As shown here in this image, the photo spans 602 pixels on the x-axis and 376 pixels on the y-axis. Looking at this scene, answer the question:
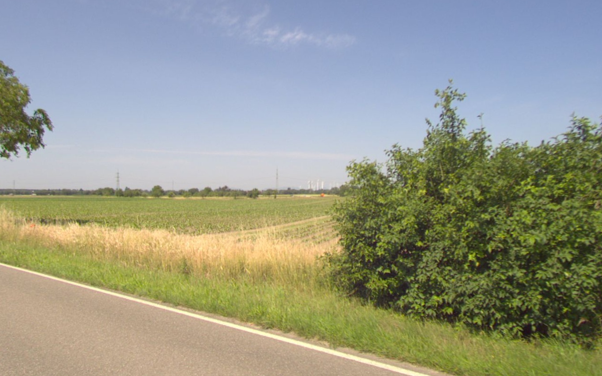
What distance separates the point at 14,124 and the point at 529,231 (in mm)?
26250

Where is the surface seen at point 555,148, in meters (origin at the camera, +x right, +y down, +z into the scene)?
(2.96, -0.46, 5.87)

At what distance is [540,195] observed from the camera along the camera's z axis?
558cm

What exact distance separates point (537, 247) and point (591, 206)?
0.67 m

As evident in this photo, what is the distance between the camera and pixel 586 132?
17.7 feet

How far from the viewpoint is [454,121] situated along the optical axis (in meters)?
5.71

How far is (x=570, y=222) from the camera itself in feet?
16.6

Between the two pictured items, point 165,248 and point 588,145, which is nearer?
point 588,145

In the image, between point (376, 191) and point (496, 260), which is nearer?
point (496, 260)

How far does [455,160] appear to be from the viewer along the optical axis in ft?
19.9

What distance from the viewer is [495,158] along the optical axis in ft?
19.4

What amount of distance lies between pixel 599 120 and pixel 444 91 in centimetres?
181

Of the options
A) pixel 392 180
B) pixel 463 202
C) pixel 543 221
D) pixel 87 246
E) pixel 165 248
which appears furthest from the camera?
pixel 87 246

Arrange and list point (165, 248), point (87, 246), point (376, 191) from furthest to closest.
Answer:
point (87, 246) > point (165, 248) > point (376, 191)

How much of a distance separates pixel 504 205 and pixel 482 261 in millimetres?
675

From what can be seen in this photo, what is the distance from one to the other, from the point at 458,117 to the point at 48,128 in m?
29.0

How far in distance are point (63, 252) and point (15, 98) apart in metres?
17.9

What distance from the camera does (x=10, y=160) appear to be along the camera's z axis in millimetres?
29109

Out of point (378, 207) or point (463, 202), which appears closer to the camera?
point (463, 202)

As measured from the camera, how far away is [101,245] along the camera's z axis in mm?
10908

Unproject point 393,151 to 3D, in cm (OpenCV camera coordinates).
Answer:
(144, -56, 759)

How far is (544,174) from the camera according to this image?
5761mm

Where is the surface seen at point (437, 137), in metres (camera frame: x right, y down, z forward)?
(1.79, -0.66, 6.48)
